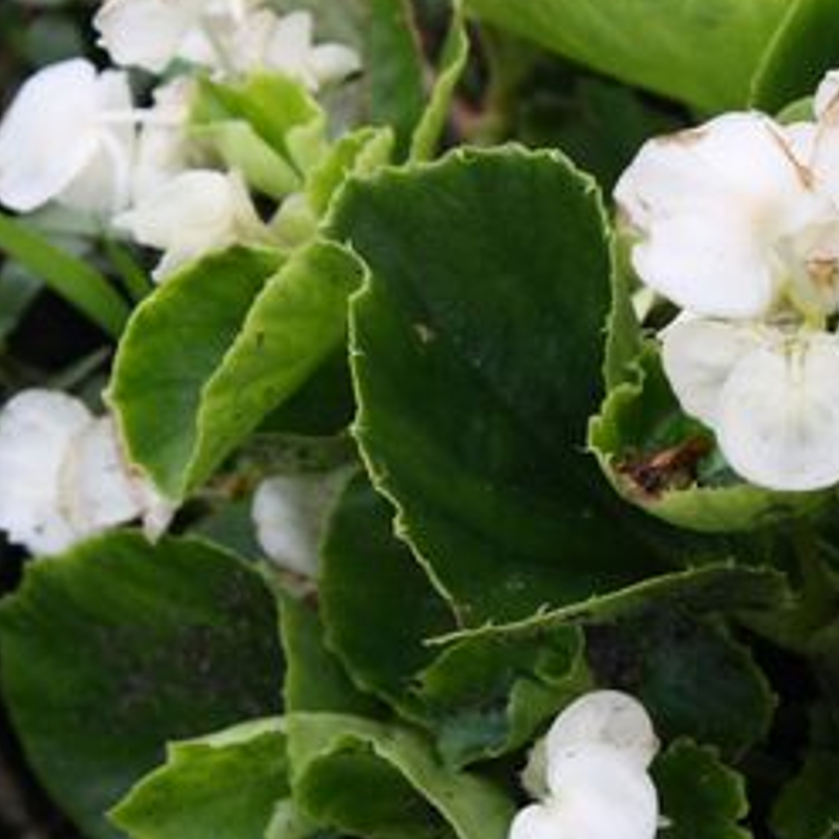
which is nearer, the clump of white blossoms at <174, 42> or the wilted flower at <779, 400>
Closer: the wilted flower

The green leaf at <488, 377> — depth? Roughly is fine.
I'd say 57 cm.

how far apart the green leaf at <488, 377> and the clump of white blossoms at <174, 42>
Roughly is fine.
About 7 cm apart.

